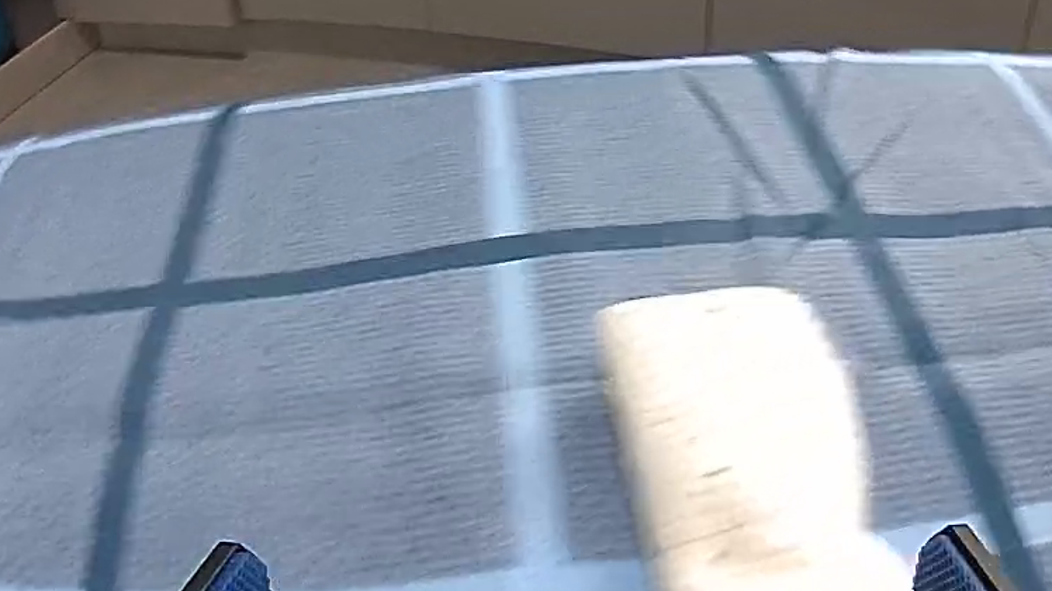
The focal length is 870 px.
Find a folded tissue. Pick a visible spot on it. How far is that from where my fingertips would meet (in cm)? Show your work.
Where the fingertips would meet: pixel (583, 534), depth ~ 13.1 cm
Folded tissue: pixel (750, 525), depth ~ 15.7 cm
Ahead = object depth - fingertip depth = 15.7 - 13.1 = 2.6 cm
Right of the fingertips ~ 3.1 cm
Down from the fingertips ~ 0.6 cm
Straight-line distance = sqrt(ahead**2 + right**2 + down**2) = sqrt(2.6**2 + 3.1**2 + 0.6**2) = 4.1 cm
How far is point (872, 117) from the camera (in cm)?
29.3
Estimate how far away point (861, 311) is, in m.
0.225
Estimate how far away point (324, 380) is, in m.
0.214
